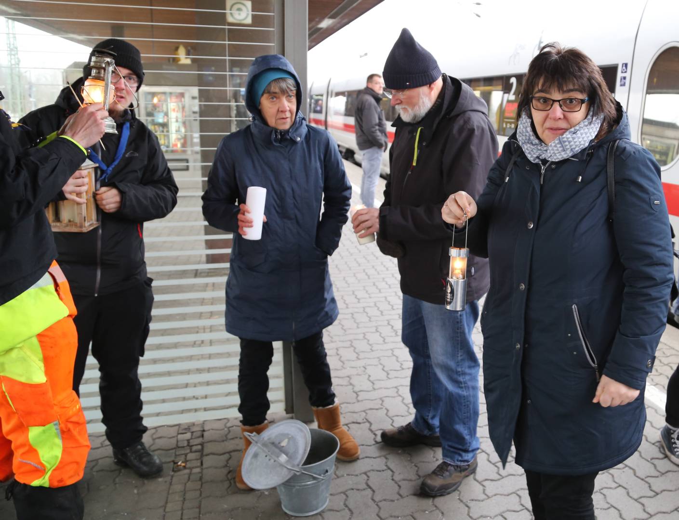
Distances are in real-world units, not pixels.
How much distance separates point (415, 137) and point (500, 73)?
7.97 meters

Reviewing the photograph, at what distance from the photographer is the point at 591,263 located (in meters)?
2.01

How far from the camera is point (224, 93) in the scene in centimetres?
378

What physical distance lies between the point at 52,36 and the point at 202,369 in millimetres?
2332

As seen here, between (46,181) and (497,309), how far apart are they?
162cm

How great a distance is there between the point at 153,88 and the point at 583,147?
2.96 metres

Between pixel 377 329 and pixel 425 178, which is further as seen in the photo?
pixel 377 329

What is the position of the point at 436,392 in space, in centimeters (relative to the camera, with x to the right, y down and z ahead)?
(54, 74, 352)

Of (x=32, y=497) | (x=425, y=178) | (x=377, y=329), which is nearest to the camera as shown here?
(x=32, y=497)

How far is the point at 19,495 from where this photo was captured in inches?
97.7

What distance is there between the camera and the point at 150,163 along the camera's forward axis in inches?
126

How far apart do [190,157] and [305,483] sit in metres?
2.21

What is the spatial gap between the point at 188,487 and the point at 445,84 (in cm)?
243

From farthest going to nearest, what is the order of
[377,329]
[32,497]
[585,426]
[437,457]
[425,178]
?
1. [377,329]
2. [437,457]
3. [425,178]
4. [32,497]
5. [585,426]

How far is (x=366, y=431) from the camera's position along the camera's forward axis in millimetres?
3881

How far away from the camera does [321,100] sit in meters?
24.8

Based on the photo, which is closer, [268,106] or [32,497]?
[32,497]

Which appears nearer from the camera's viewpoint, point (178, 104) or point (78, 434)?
point (78, 434)

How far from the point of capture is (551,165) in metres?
2.09

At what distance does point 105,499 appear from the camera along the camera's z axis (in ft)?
10.5

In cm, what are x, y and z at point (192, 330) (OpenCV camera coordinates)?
(-99, 47, 423)

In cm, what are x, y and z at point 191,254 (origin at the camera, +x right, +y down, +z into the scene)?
(-92, -3, 392)

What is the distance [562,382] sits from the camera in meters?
2.09
